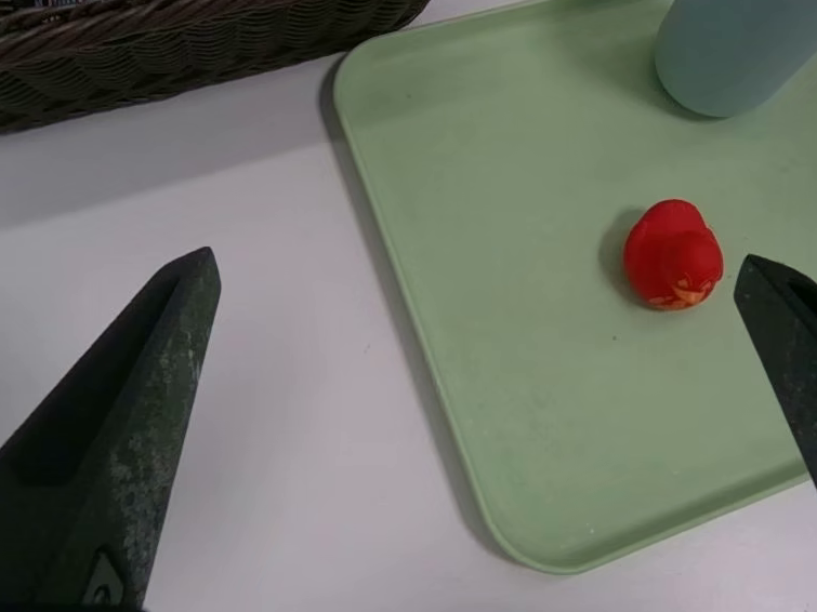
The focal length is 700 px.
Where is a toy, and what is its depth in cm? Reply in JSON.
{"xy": [674, 255], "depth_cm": 29.9}
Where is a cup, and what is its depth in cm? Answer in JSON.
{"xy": [774, 3], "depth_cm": 28.0}
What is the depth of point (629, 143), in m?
0.36
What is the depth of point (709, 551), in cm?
29.8
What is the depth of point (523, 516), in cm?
29.5
